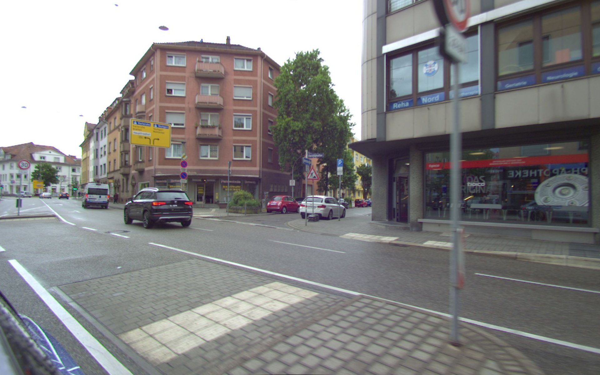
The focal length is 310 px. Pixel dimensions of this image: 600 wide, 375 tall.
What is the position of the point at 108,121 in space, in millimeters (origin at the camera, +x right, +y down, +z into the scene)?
(-31541, -10707, 52783)

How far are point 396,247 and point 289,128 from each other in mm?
22792

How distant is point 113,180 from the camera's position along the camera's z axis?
49.3 m

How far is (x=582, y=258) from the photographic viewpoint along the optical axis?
25.4ft

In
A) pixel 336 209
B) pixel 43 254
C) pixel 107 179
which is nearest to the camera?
pixel 43 254

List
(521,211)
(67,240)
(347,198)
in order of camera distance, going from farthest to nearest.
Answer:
(347,198) → (67,240) → (521,211)

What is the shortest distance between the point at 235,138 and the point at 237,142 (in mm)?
453

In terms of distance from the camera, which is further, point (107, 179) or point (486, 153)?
point (107, 179)

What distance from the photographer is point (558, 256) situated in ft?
26.9

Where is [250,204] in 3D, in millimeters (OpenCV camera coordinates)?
(-3409, 1336, 23769)

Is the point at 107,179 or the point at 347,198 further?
the point at 347,198

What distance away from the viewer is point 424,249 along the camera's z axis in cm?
998

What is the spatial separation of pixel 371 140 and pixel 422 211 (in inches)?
131

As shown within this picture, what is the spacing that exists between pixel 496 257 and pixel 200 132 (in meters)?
29.2

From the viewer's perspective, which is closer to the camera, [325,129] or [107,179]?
[325,129]

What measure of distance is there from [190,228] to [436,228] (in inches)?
371

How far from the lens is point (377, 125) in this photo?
12.2m

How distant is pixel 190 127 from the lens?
3309 centimetres

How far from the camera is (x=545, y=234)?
31.9 ft

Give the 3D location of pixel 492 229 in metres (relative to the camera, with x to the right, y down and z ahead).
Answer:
(6.65, 1.41, 10.55)

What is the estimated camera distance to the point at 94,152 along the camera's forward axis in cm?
6109

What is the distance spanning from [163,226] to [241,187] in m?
20.2

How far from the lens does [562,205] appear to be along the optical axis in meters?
9.57
